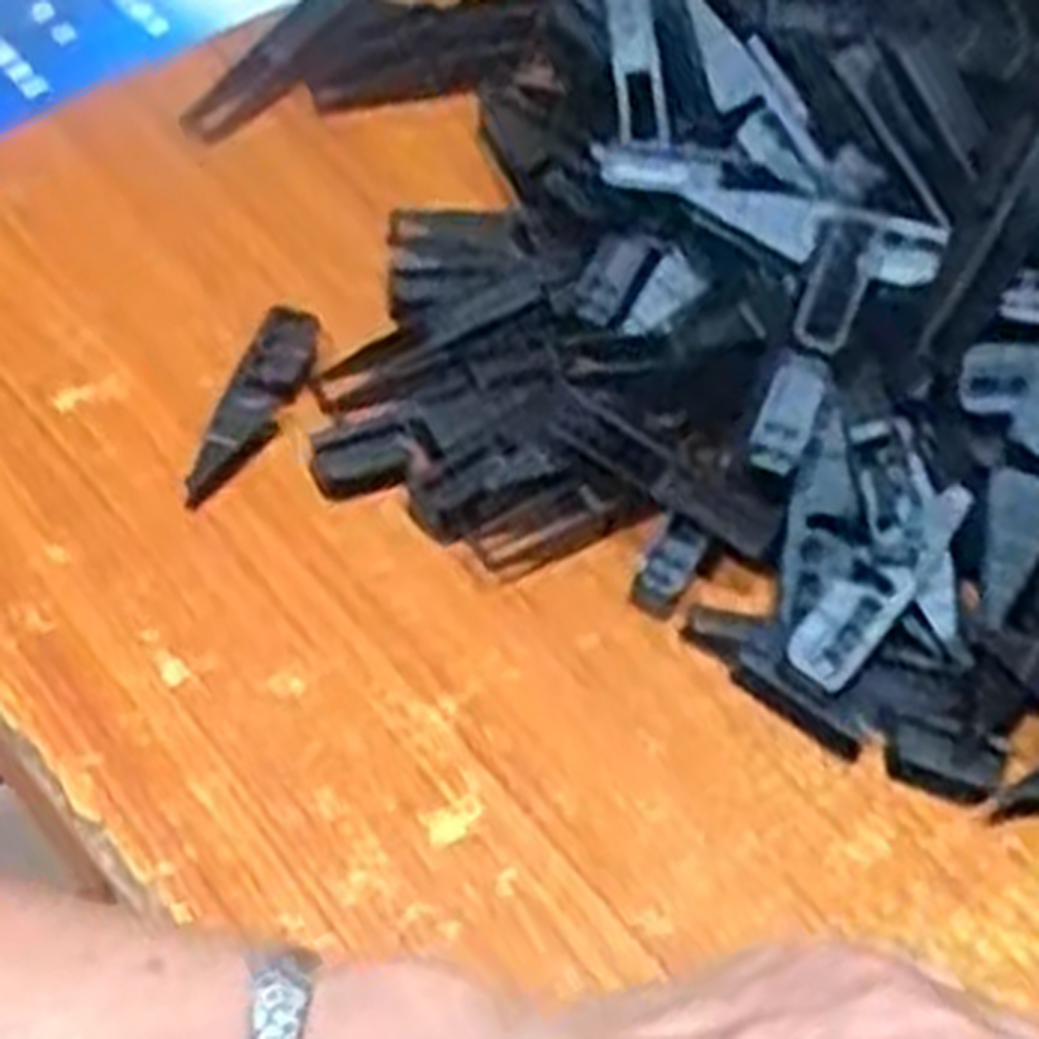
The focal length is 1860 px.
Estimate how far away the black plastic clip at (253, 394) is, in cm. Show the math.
Opposite edges: (304, 310), (197, 507)
Real size ≈ 6.0 cm
Apparent size = √((304 - 197)² + (507 - 310)²) = 224 px
Depth = focal length · real size / apparent size = 1860 · 6.0 / 224 = 49.8 cm
